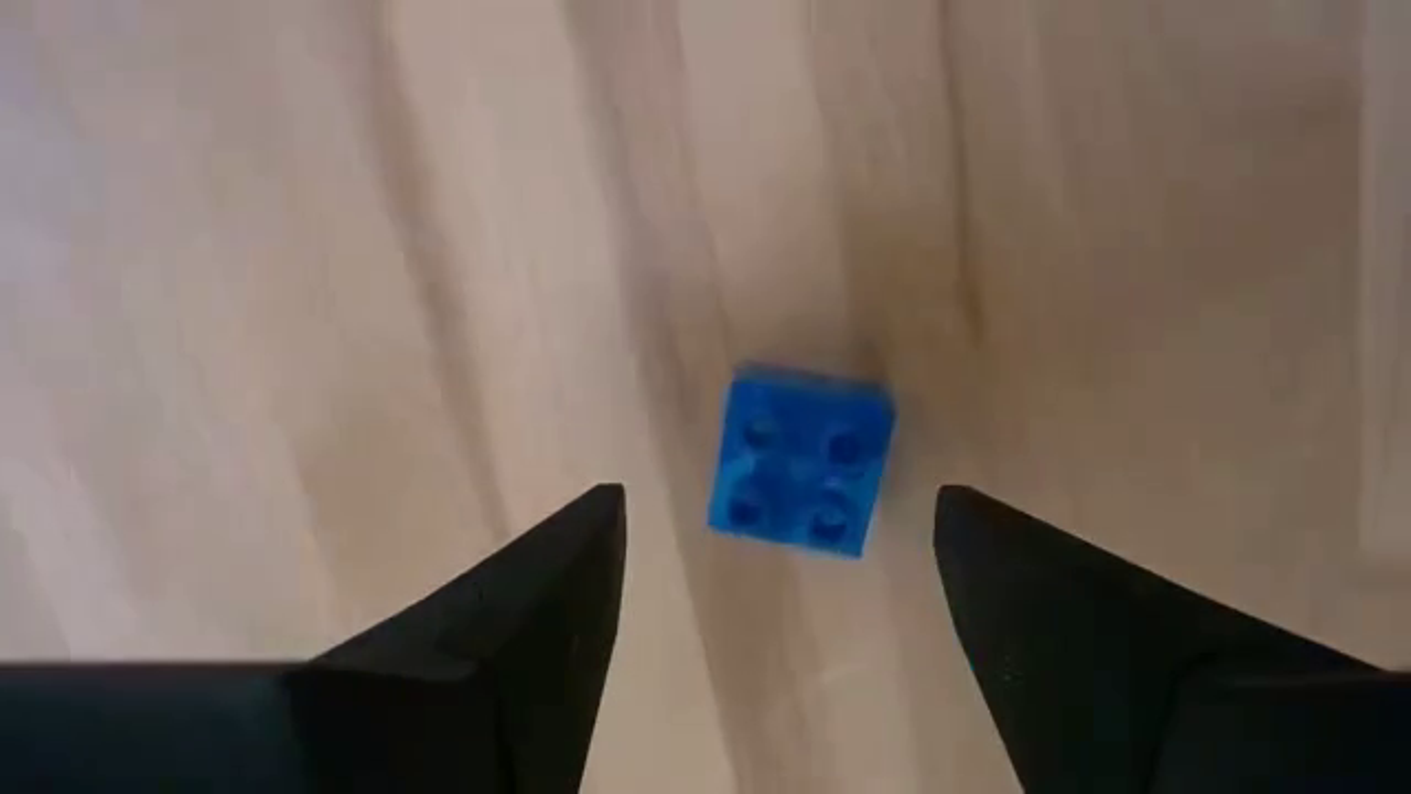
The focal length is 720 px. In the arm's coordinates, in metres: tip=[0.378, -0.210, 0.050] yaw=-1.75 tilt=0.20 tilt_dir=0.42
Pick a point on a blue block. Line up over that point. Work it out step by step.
Blue block: pixel (805, 440)
Going straight down, the gripper lands at: (782, 465)
Offset right in the image ~ 0.004 m
Offset up in the image ~ 0.005 m
Image right, in the arm's axes = (cos(yaw), sin(yaw)) = (cos(-1.75), sin(-1.75)) = (-0.178, -0.984)
Image up, in the arm's axes = (-sin(yaw), cos(yaw)) = (0.984, -0.178)
Move = offset right * image right + offset up * image up = 0.004 * (-0.178, -0.984) + 0.005 * (0.984, -0.178) = (0.004, -0.005) m
Target = tip + move = (0.378, -0.210) + (0.004, -0.005) = (0.382, -0.215) m
Length of the move = sqrt(0.004**2 + (-0.005)**2) = 0.006 m
Lined up before moving (within 0.02 m)? 0.006 < 0.02, so yes
